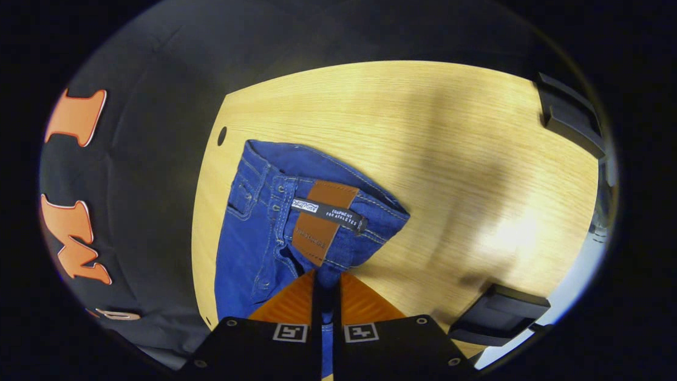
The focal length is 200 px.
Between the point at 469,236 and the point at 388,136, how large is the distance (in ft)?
0.41

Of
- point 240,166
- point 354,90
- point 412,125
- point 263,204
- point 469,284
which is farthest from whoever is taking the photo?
point 240,166

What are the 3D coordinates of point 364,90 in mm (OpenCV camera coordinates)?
(33, -131, 198)

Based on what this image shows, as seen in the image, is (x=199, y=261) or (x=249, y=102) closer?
(x=249, y=102)

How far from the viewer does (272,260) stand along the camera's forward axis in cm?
21.4

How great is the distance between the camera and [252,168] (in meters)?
0.27

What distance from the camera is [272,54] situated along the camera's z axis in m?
0.47

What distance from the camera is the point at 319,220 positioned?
167mm

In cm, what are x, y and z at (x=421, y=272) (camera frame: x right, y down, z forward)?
(7.4, 8.0, 14.5)

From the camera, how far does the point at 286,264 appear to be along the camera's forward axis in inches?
7.65

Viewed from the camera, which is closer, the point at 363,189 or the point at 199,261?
the point at 363,189

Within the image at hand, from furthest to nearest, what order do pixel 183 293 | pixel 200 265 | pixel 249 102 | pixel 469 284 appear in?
pixel 183 293 → pixel 200 265 → pixel 249 102 → pixel 469 284

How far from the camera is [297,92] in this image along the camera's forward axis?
10.41 inches

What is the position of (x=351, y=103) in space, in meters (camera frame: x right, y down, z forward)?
(0.017, -0.115, 0.207)

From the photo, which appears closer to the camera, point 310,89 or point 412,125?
point 412,125

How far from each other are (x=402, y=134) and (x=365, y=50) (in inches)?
26.59

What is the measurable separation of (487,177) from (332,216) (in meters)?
0.14

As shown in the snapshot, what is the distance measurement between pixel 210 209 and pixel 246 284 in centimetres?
27.7

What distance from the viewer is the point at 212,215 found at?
1.346 feet

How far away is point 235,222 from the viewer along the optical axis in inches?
11.36

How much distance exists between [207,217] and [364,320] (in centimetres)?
52.1

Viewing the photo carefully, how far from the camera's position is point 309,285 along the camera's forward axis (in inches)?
4.45

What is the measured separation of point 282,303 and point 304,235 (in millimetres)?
84
